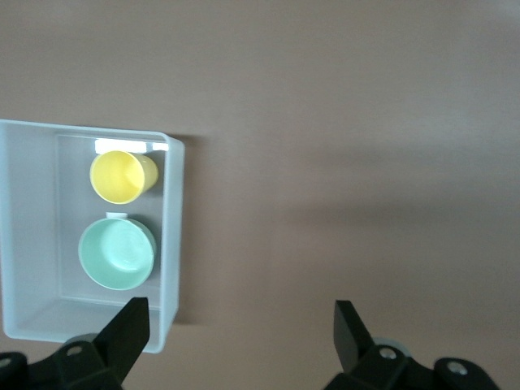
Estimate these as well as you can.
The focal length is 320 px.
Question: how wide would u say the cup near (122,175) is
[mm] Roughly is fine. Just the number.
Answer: 94

